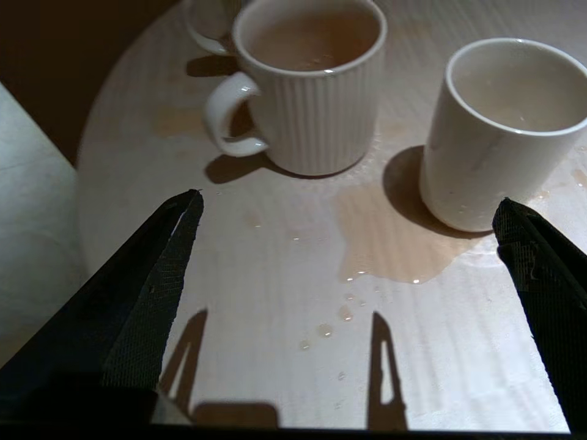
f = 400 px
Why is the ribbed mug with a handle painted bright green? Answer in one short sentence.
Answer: The ribbed mug isn't green; it is white or cream.
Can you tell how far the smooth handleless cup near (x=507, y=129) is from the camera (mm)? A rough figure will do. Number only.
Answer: 190
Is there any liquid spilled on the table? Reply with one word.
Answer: Yes
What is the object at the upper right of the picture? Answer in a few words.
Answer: A plain white cup
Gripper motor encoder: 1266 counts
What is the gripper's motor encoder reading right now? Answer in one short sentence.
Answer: The gripper motor encoder reads 1266 counts.
